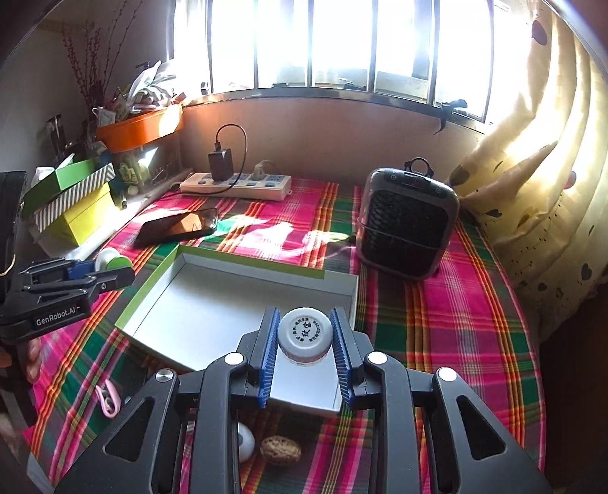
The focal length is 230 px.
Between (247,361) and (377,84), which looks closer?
(247,361)

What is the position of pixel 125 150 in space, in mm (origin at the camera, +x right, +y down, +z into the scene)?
(-444, -264, 422)

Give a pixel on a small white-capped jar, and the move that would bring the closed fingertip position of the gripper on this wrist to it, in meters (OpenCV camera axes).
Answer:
(305, 331), offset (0.000, -0.001, -0.023)

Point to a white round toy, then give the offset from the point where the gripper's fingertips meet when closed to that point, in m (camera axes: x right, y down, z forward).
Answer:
(245, 441), offset (-0.046, 0.110, 0.008)

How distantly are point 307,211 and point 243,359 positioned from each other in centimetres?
37.1

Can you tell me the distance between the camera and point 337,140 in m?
0.494

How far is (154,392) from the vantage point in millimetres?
55

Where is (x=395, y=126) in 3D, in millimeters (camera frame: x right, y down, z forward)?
(205, -282, 430)

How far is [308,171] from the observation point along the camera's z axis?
561 mm

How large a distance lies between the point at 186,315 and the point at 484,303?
0.401 m

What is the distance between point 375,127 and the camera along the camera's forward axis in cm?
44.8

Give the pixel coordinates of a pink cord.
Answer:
(108,399)

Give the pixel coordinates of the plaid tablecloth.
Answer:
(437,315)

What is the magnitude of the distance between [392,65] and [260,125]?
37.1 cm

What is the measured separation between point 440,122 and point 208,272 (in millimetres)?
538

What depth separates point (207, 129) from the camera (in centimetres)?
56.0

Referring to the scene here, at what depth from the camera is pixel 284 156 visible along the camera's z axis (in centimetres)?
55.6

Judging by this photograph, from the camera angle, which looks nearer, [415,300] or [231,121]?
[415,300]

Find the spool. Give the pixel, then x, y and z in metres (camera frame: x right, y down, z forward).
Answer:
[113, 260], at (-0.170, 0.005, 0.160)

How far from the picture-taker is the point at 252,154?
22.62 inches

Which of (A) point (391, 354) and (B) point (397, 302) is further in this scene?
(B) point (397, 302)

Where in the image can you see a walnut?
[280, 450]

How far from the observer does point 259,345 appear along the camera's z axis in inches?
3.49
